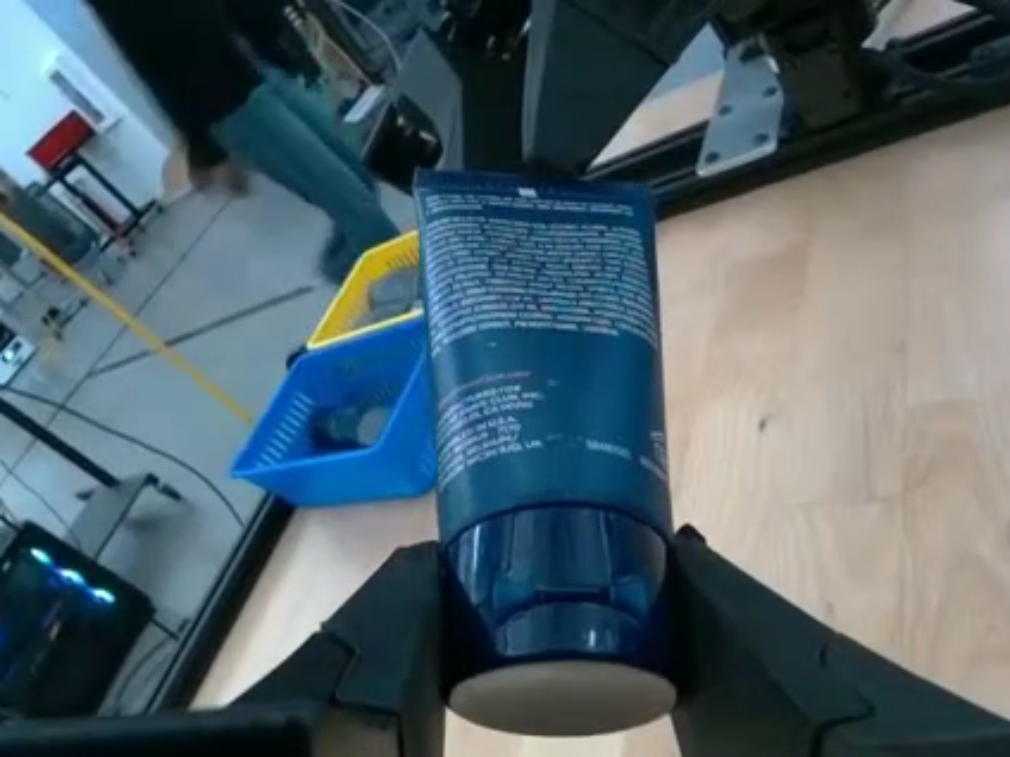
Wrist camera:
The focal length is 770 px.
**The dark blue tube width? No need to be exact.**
1 inch

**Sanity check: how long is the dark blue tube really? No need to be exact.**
3 inches

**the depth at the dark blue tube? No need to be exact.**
4 inches

